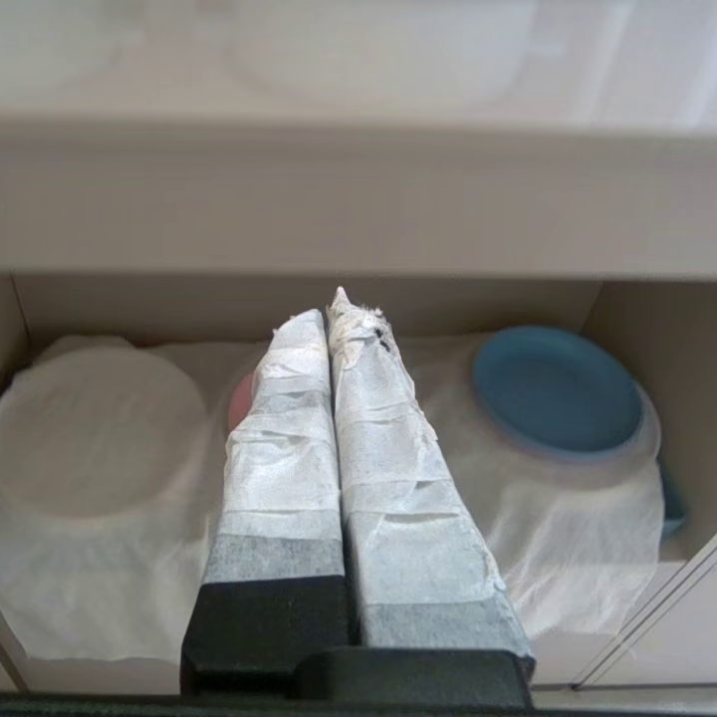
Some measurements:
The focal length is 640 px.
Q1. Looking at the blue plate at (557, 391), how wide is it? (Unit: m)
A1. About 0.187 meters.

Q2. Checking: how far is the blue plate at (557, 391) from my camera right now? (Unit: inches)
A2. About 29.6 inches.

